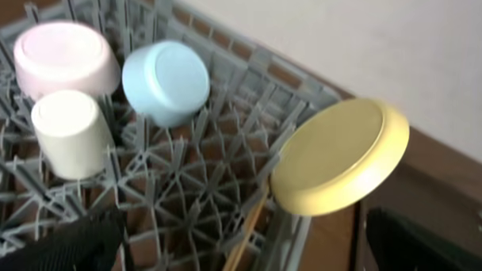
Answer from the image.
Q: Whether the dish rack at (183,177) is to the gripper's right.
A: no
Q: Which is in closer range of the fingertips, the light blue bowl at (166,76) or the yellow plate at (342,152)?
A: the yellow plate
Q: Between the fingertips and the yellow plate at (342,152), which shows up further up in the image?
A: the yellow plate at (342,152)
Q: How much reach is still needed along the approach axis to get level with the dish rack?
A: 21.4cm
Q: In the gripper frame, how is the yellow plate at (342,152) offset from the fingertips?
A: right 10.7cm, down 7.3cm and forward 16.7cm
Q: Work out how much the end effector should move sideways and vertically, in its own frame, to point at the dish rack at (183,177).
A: left 8.0cm and down 14.0cm
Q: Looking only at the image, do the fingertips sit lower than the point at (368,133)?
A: yes
